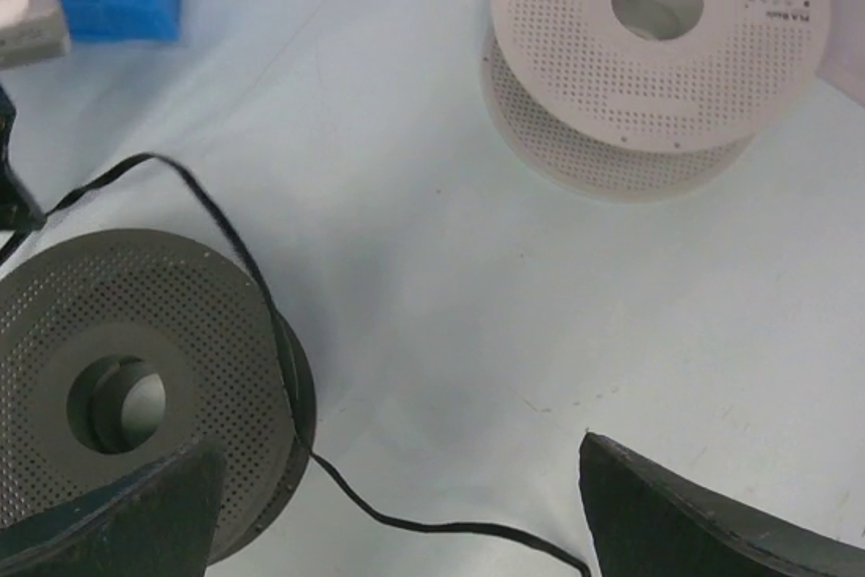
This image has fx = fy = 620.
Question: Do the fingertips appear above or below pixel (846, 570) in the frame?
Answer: above

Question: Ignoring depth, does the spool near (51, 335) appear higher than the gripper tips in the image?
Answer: yes

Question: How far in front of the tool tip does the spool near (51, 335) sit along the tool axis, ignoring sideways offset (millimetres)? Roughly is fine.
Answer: 150 mm

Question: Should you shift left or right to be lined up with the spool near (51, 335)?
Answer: left

